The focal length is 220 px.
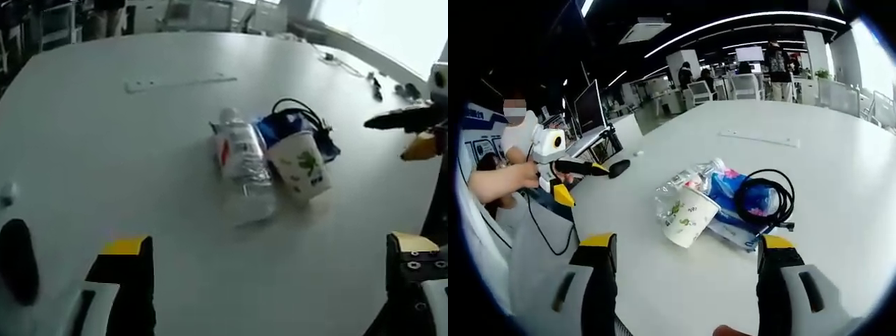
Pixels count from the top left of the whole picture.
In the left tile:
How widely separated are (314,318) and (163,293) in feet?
0.51

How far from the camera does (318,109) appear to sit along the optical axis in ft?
1.66

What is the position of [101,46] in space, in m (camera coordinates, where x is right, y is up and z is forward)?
(-0.507, 0.444, 0.648)

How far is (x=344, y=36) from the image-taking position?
1.84 m

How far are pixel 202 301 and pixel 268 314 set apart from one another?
0.217 feet

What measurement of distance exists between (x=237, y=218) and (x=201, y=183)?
0.227 ft

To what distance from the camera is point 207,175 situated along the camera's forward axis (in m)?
0.30

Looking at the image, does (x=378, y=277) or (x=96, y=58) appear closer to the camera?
(x=378, y=277)

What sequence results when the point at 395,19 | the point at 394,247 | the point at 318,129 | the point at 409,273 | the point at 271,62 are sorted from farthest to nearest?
the point at 395,19, the point at 271,62, the point at 318,129, the point at 394,247, the point at 409,273

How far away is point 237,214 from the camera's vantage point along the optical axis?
26.0 cm

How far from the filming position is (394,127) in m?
0.25

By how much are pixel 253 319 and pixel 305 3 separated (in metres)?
3.08

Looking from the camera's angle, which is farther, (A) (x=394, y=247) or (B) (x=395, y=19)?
(B) (x=395, y=19)

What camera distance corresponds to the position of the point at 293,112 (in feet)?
1.21

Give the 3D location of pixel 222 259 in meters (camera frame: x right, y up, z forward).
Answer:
(-0.005, -0.098, 0.219)

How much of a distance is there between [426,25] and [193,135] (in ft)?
8.01

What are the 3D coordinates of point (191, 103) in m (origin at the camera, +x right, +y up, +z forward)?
(-0.071, 0.130, 0.427)

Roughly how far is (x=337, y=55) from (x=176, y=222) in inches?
60.55

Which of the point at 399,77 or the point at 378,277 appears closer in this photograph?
the point at 378,277

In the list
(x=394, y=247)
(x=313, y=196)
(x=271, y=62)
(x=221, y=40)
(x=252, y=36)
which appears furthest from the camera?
(x=252, y=36)

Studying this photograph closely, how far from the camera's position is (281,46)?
3.267 ft

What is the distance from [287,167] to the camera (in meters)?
0.26

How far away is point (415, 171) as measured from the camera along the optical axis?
0.38 meters
